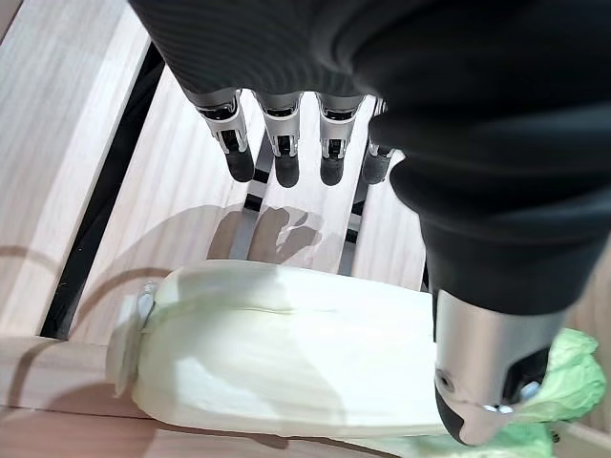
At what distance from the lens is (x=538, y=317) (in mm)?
66

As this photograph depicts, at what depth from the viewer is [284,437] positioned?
0.492ft

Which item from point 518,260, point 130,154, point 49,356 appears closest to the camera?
point 518,260

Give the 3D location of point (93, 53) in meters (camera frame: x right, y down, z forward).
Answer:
(-0.139, -0.123, 0.189)

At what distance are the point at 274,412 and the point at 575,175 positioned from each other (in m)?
0.145

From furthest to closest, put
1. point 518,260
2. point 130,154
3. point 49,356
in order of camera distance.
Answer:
1. point 130,154
2. point 49,356
3. point 518,260

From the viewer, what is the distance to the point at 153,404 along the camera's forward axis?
13.0 centimetres

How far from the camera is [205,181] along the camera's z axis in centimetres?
21.2

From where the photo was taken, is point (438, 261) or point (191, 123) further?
point (191, 123)

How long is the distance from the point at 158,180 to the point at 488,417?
0.213m

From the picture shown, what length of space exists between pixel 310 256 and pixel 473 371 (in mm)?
169

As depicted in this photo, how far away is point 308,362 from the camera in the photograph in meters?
0.142

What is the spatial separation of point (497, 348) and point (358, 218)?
189mm

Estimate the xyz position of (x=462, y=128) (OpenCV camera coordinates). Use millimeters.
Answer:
(25, -20, 50)

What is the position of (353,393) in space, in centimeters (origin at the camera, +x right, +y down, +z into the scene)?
(2.2, 7.8, 15.9)

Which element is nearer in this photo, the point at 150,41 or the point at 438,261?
the point at 438,261

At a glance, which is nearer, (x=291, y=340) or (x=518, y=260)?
(x=518, y=260)

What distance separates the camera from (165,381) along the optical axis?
0.134m

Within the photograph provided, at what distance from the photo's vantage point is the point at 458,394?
8.3 cm

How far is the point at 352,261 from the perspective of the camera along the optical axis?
0.250 m

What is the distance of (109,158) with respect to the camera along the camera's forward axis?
0.191m

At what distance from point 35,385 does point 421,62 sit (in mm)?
162

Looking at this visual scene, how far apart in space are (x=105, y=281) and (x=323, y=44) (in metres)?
0.192
